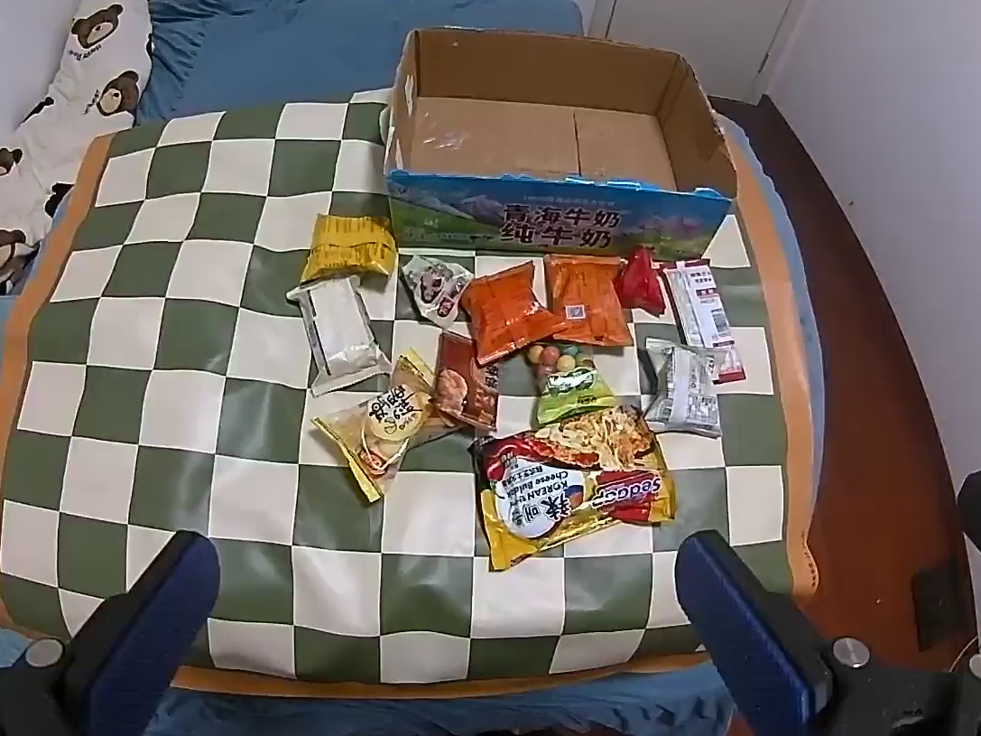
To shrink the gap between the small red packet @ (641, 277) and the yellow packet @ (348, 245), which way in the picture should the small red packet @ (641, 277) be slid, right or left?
Left
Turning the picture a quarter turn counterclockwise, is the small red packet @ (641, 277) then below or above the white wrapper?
Above
